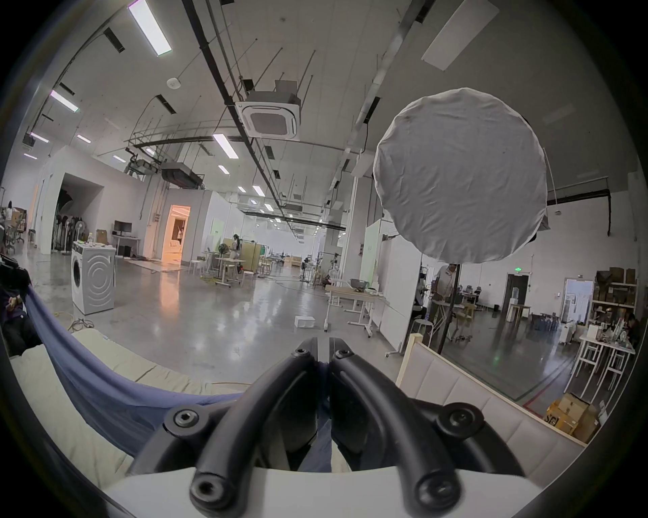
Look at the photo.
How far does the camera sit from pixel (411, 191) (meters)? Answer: 0.79 metres
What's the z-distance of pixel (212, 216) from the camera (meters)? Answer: 6.30 metres
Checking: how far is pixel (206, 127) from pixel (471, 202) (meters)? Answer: 5.85 metres
